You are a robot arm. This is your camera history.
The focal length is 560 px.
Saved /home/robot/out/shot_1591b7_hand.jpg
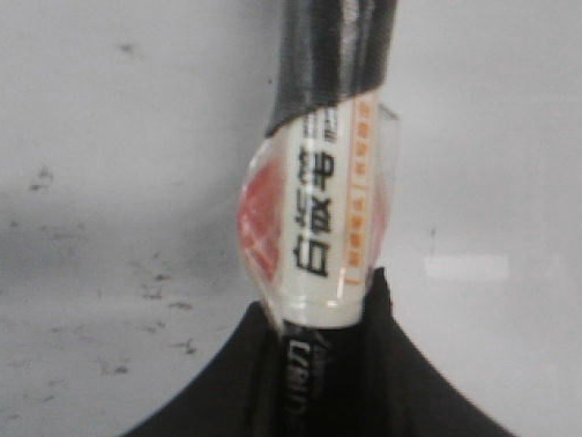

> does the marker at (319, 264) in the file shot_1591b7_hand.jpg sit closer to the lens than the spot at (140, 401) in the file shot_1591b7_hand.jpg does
yes
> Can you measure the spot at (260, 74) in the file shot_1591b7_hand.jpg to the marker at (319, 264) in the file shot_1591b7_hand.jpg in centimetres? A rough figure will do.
5 centimetres
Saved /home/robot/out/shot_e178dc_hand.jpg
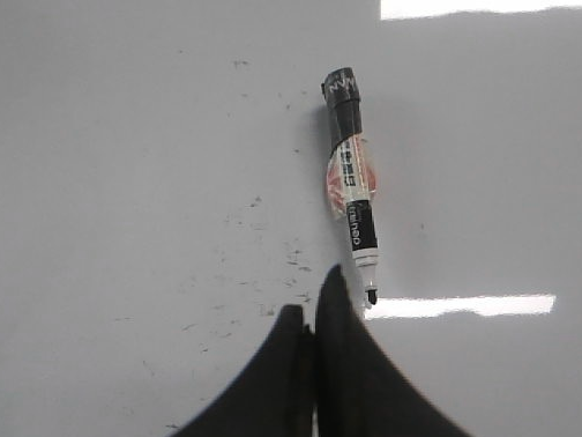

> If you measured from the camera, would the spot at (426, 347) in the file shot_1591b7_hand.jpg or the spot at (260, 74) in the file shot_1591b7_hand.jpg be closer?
the spot at (260, 74) in the file shot_1591b7_hand.jpg
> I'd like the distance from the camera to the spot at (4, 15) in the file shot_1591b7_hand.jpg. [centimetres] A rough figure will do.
12 centimetres
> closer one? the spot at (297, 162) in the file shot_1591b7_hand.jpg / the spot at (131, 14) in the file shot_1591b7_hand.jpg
the spot at (297, 162) in the file shot_1591b7_hand.jpg
